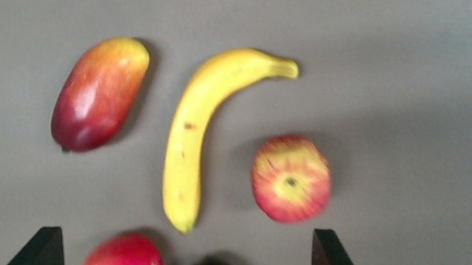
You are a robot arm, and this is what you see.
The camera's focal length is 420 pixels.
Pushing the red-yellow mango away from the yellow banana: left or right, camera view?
left
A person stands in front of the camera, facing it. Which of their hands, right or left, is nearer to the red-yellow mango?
right
